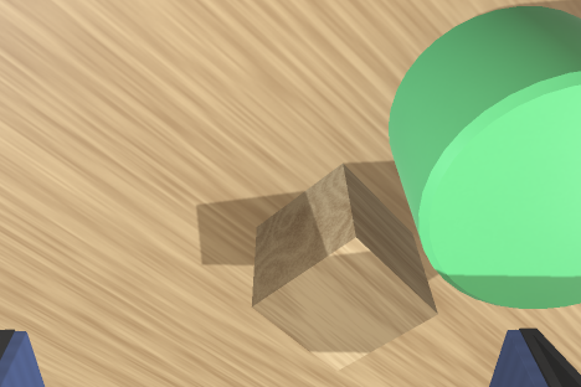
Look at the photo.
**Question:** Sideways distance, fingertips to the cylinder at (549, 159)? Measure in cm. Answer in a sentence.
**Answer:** Measured sideways from the fingers, the position of the cylinder at (549, 159) is 4.0 cm right.

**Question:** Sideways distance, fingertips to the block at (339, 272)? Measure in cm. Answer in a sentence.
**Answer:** Measured sideways from the fingers, the position of the block at (339, 272) is 1.3 cm right.

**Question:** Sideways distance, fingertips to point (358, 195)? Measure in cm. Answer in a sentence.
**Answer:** Measured sideways from the fingers, the position of point (358, 195) is 1.8 cm right.

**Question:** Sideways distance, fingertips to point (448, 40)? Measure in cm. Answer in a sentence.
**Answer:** Measured sideways from the fingers, the position of point (448, 40) is 3.2 cm right.

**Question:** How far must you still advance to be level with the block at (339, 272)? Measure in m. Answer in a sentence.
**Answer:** The remaining forward travel before the fingers are even with the block at (339, 272) is 0.009 m.

